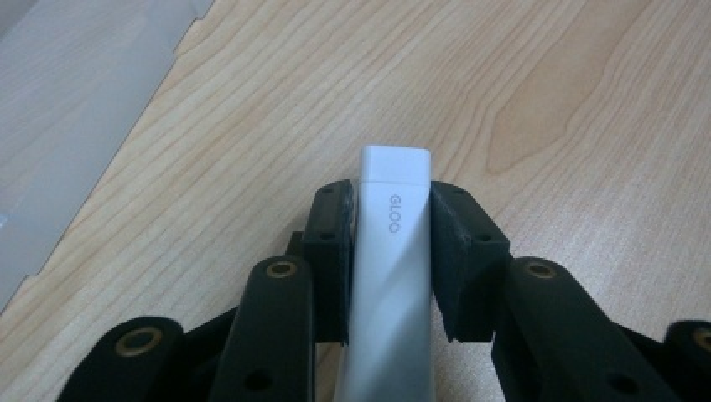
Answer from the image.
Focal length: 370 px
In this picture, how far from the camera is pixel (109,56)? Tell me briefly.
It's roughly 13.8cm from the lens.
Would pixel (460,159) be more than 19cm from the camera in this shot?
No
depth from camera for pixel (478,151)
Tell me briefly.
It's about 12.5cm away.
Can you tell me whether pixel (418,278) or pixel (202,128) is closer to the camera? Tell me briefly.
Closer: pixel (418,278)
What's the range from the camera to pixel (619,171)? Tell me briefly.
12.3cm, roughly.
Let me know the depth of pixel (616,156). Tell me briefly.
I'd estimate 12.5cm.
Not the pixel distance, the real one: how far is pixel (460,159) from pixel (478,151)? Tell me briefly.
Around 0.8cm.
